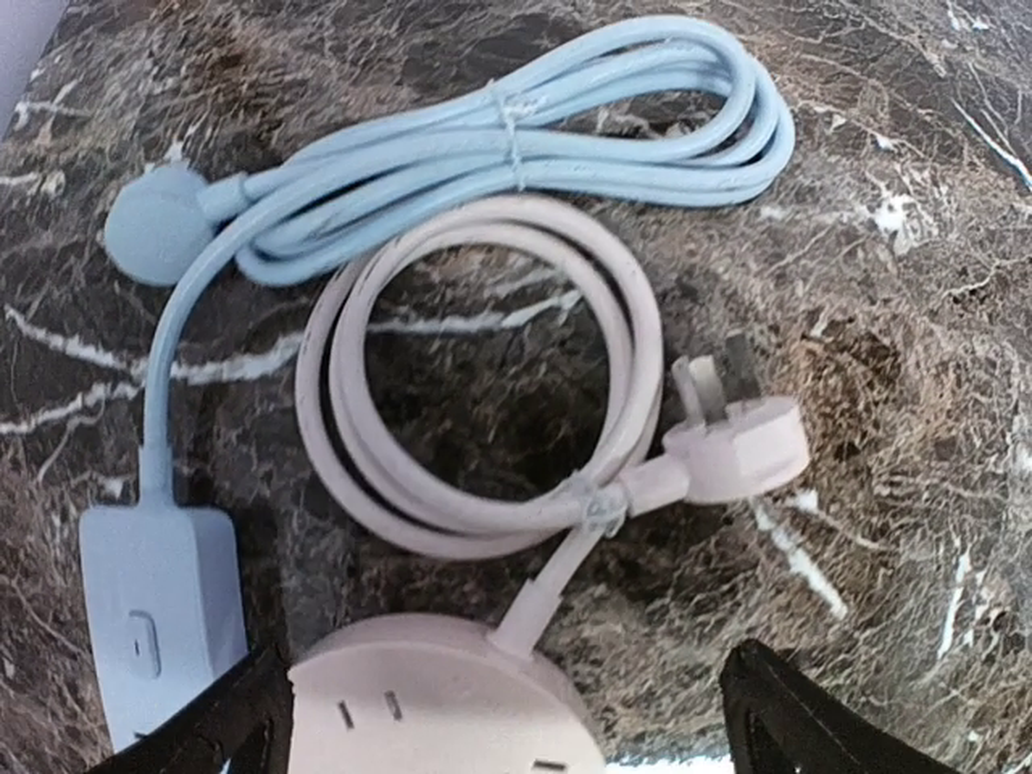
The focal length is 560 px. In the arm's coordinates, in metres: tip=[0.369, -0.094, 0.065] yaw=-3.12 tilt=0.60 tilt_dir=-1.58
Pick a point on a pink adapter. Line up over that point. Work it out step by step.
Pink adapter: at (413, 694)
Where the gripper would land: (512, 633)
Gap right in the picture ≈ -0.023 m
Gap up in the picture ≈ -0.013 m
Picture right, in the arm's axes = (cos(yaw), sin(yaw)) = (cos(-3.12), sin(-3.12)) = (-1.000, -0.022)
Picture up, in the arm's axes = (-sin(yaw), cos(yaw)) = (0.022, -1.000)
Move = gap right * picture right + gap up * picture up = -0.023 * (-1.000, -0.022) + (-0.013) * (0.022, -1.000) = (0.023, 0.014) m
Goal = tip + move = (0.369, -0.094) + (0.023, 0.014) = (0.392, -0.080) m
Distance to move = sqrt(0.023^2 + 0.014^2) = 0.027 m
Lined up before moving (within 0.02 m)? 0.027 >= 0.02, so no
